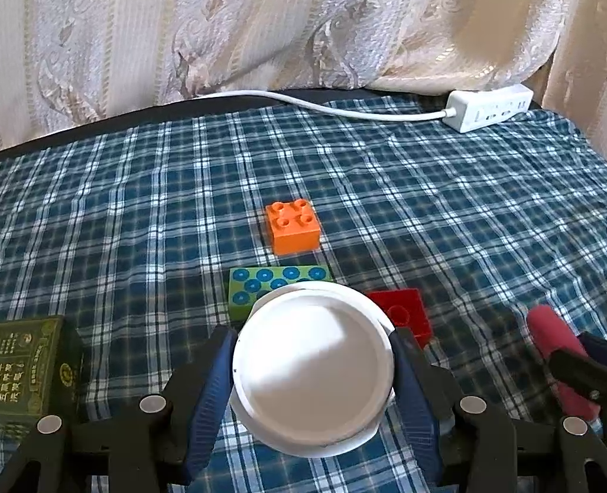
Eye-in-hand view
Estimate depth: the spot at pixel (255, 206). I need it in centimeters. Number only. 27.9
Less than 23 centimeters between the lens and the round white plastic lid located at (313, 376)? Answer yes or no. Yes.
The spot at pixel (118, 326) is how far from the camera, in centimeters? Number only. 19.9
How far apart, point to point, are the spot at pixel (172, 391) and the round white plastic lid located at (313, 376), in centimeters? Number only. 4.5
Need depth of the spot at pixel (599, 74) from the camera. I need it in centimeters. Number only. 41.8
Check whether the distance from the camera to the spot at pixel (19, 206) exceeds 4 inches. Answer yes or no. Yes.
